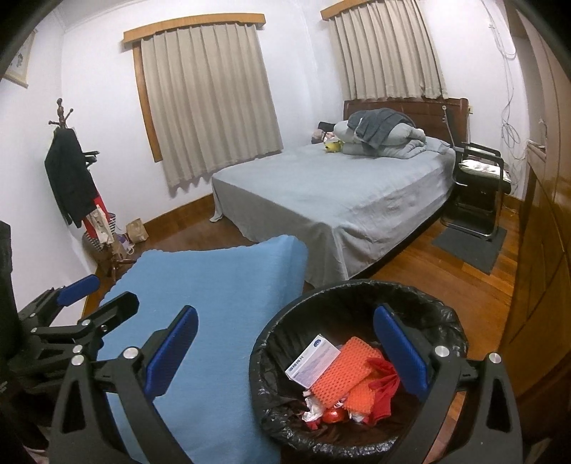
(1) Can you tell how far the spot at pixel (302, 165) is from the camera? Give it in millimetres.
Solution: 1652 mm, roughly.
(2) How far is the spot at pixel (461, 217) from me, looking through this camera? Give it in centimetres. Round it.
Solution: Looks like 139 cm.
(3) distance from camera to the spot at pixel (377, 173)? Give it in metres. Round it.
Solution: Approximately 1.20 m.
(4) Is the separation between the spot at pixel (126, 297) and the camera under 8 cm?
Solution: no
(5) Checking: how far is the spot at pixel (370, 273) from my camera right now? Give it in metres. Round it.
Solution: Close to 1.15 m.
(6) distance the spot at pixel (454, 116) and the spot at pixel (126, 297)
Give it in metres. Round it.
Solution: Best guess: 2.60 m.
